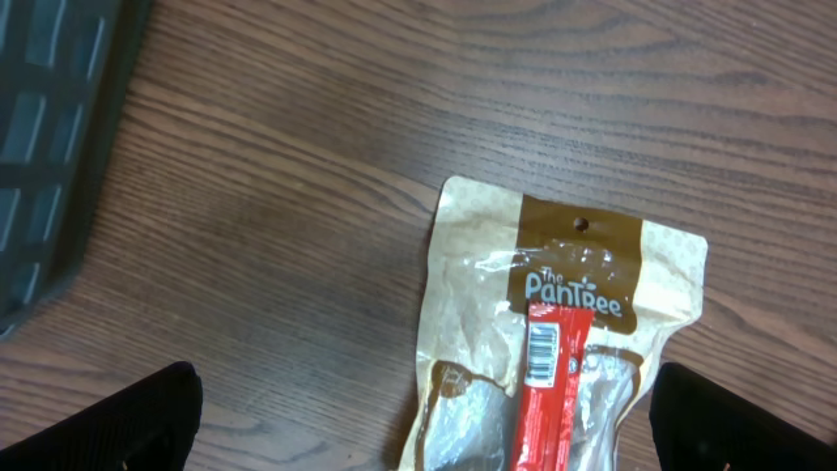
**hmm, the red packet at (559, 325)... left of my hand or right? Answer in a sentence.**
I'd say right.

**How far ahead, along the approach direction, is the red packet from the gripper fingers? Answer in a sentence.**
I'd say 0.102 metres.

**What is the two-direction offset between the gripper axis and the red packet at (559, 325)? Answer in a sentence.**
It's 0.071 metres right and 0.062 metres down in the gripper's frame.

